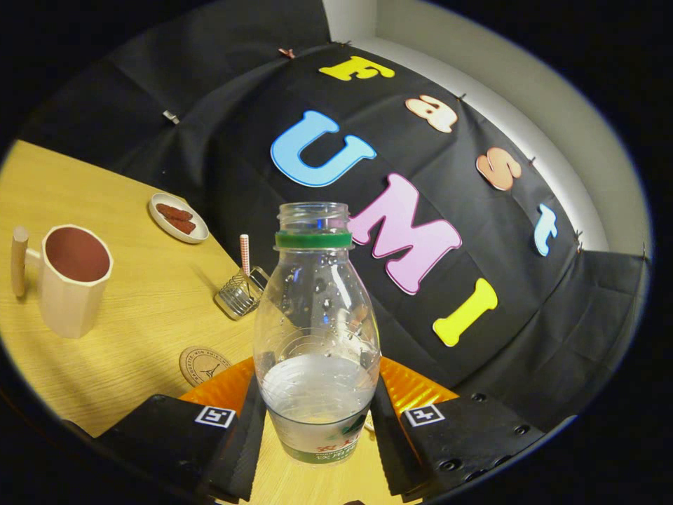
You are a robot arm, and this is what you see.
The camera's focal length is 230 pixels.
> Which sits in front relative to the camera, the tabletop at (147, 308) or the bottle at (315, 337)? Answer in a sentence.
In the depth comparison of the tabletop at (147, 308) and the bottle at (315, 337), the closer one is the bottle.
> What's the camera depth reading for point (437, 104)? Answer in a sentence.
The distance from the camera to point (437, 104) is 74.3 centimeters.
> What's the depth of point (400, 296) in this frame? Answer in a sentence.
From the look of it, point (400, 296) is 70.3 centimeters from the camera.
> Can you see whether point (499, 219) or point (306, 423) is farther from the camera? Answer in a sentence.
Given point (499, 219) and point (306, 423), the farther one from the lens is point (499, 219).
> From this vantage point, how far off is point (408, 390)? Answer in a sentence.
From where the picture was taken, point (408, 390) is about 8.7 centimeters away.
